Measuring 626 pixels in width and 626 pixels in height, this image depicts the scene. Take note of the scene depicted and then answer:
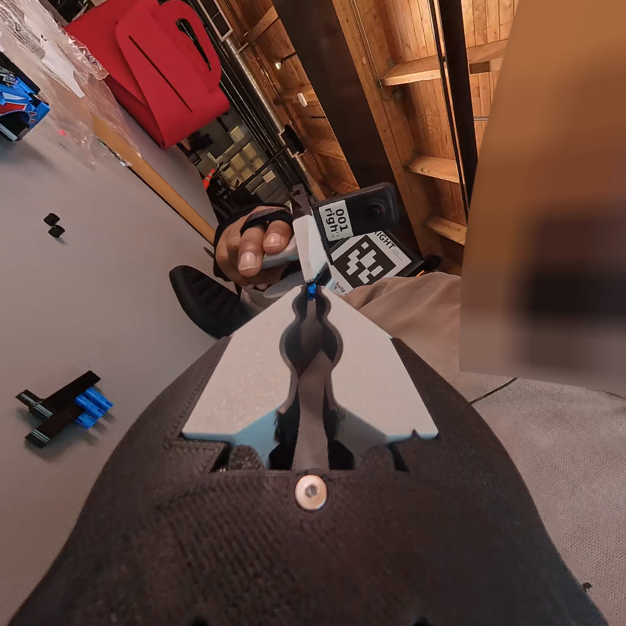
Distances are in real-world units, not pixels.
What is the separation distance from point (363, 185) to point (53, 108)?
491.4cm

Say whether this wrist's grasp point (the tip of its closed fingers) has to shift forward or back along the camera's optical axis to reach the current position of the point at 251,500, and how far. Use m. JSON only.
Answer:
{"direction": "back", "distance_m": 0.104}

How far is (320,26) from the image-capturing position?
10.459 ft

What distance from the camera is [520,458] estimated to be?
0.199 meters

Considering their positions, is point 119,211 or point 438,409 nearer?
point 438,409

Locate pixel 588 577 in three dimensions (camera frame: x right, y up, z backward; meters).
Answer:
(0.163, -0.157, -0.156)

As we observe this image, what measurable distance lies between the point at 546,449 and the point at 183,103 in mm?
1066

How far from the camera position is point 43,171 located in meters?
0.269

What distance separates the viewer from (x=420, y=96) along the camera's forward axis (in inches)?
133.00

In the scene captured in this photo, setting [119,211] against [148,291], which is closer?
[148,291]

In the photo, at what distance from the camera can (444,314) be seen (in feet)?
1.048

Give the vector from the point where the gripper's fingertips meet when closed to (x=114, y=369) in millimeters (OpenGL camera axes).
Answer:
(-135, -53, -26)

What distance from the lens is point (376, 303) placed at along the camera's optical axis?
1.253 feet

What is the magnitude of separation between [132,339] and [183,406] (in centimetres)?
17.8

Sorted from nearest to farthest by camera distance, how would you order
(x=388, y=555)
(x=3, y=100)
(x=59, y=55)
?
(x=388, y=555)
(x=3, y=100)
(x=59, y=55)

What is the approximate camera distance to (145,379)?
0.635 feet

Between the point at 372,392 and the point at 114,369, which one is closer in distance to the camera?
the point at 372,392

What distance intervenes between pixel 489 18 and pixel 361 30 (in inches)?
57.15

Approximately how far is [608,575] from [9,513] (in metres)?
0.302

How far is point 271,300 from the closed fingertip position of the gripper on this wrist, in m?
0.191

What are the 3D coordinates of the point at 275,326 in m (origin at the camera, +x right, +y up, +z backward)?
(-0.014, -0.005, -0.101)

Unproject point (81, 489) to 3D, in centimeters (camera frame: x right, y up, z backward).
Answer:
(-10.6, -8.1, -12.0)

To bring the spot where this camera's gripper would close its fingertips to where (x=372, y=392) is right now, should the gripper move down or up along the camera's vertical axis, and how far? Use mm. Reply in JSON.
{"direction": "down", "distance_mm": 37}

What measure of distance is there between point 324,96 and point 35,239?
4.795 m

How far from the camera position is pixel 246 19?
195.22 inches

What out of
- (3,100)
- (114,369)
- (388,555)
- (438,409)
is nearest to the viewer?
(388,555)

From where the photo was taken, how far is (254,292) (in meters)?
0.334
